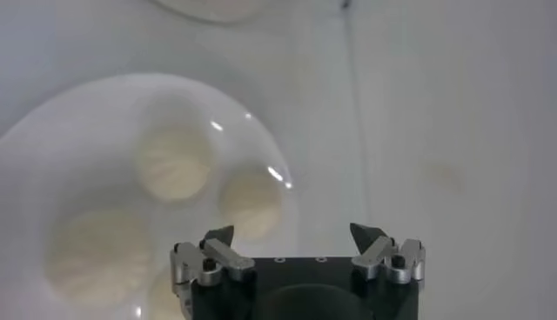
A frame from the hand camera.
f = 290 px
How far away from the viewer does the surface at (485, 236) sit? The surface at (485, 236) sits about 40.1 cm away.
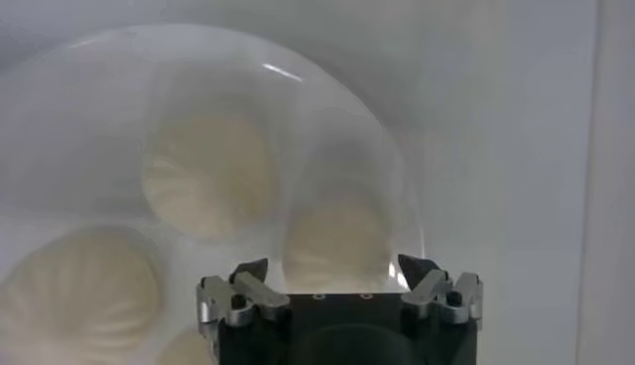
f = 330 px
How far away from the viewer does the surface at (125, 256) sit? The surface at (125, 256) sits about 20.9 cm away.
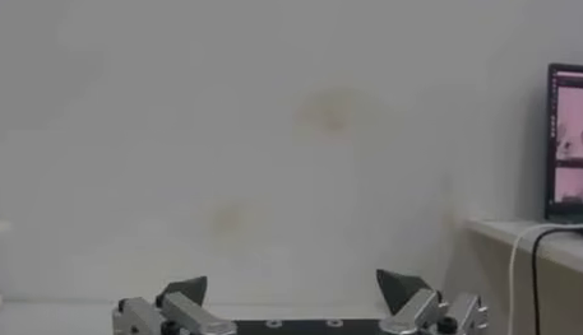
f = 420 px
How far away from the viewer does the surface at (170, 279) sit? The surface at (170, 279) sits about 65.9 cm away.
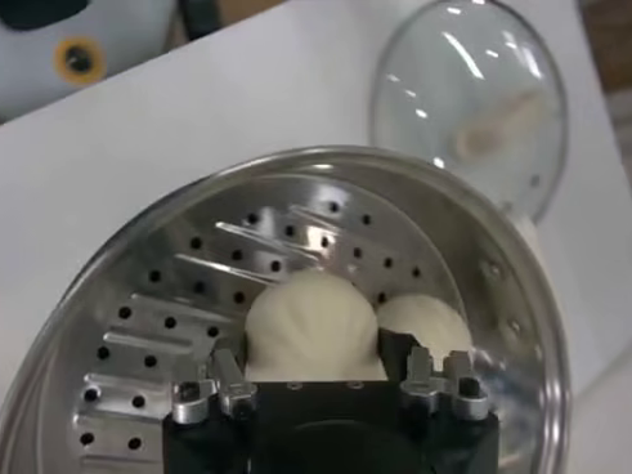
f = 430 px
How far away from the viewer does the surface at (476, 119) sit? The surface at (476, 119) sits about 49.9 cm away.
